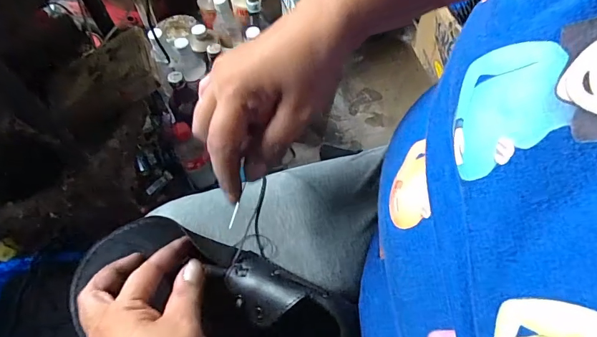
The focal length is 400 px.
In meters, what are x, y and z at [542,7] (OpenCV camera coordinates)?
(0.093, -0.061, 0.151)

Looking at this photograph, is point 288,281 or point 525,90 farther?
point 288,281

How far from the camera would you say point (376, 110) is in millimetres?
937

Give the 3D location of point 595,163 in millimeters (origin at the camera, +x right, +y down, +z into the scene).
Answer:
(98, -2, 132)

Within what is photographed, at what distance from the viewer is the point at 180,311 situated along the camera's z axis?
0.798 ft

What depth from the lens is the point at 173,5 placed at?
1.272 meters

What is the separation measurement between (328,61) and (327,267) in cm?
15.7

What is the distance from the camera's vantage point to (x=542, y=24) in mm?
148

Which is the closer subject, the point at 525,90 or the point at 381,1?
the point at 525,90

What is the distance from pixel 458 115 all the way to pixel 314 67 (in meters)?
0.100

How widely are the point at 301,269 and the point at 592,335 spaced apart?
214 millimetres

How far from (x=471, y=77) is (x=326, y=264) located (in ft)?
0.616

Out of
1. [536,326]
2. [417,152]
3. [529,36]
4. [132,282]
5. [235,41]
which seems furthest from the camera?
[235,41]

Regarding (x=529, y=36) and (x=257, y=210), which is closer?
(x=529, y=36)

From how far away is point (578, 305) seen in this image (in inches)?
4.72

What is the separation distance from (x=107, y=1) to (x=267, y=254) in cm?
95.0

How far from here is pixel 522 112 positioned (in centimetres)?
14.9

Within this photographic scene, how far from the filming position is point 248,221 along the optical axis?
12.68 inches

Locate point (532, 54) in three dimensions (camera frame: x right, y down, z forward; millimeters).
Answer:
(87, -42, 149)

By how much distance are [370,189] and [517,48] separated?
0.614ft

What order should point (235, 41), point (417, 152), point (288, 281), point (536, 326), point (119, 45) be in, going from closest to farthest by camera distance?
1. point (536, 326)
2. point (417, 152)
3. point (288, 281)
4. point (119, 45)
5. point (235, 41)

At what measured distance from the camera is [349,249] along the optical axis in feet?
1.029

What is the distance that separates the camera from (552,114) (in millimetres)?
141
